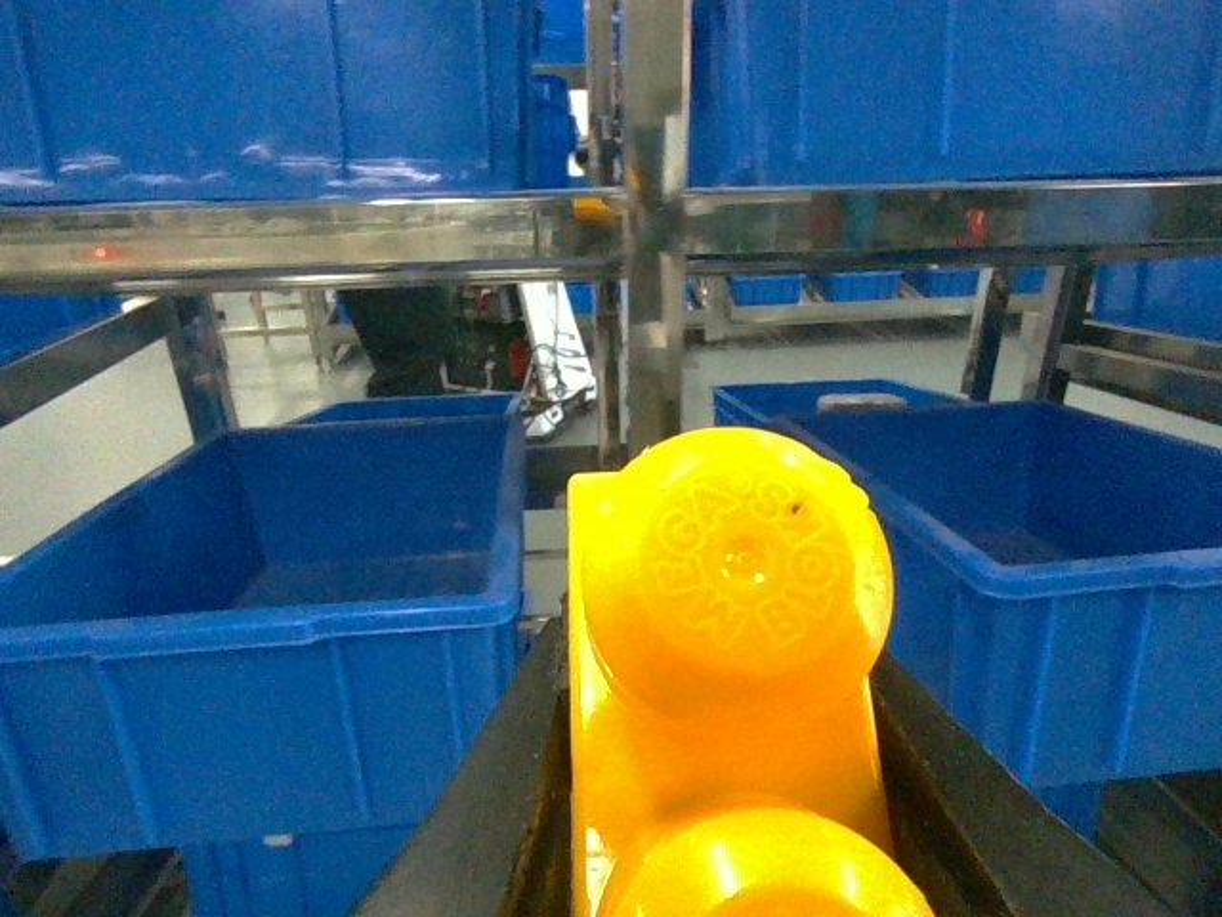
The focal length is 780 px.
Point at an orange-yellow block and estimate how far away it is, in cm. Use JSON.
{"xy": [736, 633], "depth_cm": 6.5}
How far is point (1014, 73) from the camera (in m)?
0.505
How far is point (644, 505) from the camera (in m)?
0.066
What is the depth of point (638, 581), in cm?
6.5
